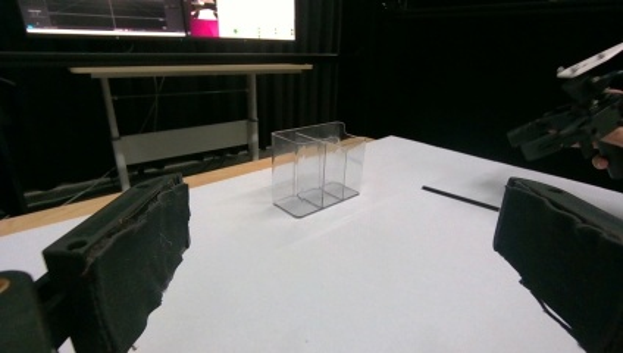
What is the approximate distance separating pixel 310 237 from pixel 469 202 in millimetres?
263

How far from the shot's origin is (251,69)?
1311 mm

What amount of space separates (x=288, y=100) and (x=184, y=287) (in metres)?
2.466

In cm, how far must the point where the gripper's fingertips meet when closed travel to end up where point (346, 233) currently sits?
28.4

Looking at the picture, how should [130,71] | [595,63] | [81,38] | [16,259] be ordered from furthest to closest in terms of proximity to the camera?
[81,38]
[130,71]
[595,63]
[16,259]

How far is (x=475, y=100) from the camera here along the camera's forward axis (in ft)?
3.598

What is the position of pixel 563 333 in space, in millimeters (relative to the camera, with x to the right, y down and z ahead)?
(206, 127, 259)

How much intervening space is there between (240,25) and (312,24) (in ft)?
2.276

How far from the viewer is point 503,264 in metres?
0.340

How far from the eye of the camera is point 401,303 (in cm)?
28.2

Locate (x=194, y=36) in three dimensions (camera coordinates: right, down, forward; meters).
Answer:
(-0.618, -0.746, 1.678)

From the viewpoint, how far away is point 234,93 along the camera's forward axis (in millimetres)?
2282

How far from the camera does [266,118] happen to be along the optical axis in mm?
2589

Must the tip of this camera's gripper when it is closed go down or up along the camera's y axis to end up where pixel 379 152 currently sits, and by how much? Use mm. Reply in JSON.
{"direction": "up", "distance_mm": 62}

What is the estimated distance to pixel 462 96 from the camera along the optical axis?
1138 millimetres

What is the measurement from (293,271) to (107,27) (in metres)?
1.822

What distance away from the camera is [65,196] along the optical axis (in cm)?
183.7

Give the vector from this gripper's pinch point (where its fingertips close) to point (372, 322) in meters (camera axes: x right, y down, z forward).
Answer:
(0.040, 0.112, 0.147)

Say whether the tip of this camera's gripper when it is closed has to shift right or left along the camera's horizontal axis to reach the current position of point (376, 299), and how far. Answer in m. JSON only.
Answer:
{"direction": "right", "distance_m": 0.049}

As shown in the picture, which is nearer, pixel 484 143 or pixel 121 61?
pixel 121 61

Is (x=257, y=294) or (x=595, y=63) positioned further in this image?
(x=595, y=63)

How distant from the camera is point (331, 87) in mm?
2851

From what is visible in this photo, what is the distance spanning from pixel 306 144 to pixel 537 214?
322mm

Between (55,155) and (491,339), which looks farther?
(55,155)

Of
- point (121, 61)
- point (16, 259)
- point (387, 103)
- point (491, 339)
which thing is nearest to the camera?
point (491, 339)

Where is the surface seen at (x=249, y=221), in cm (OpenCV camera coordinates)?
(-7.9, 5.6, 40.6)

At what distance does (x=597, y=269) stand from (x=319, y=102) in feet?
9.434
